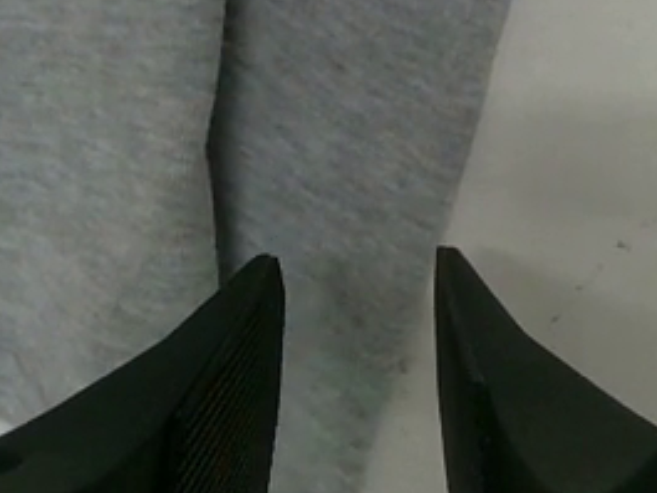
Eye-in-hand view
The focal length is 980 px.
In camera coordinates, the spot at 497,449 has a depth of 80 mm.
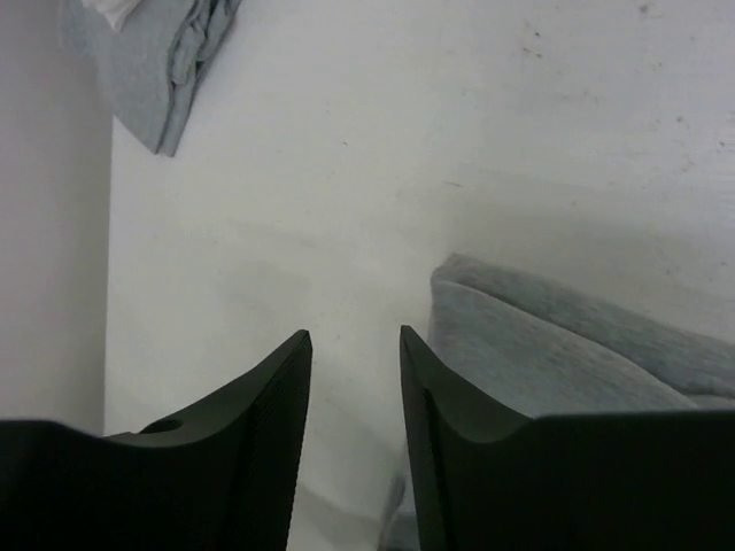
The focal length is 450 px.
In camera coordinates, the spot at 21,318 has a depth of 490 mm.
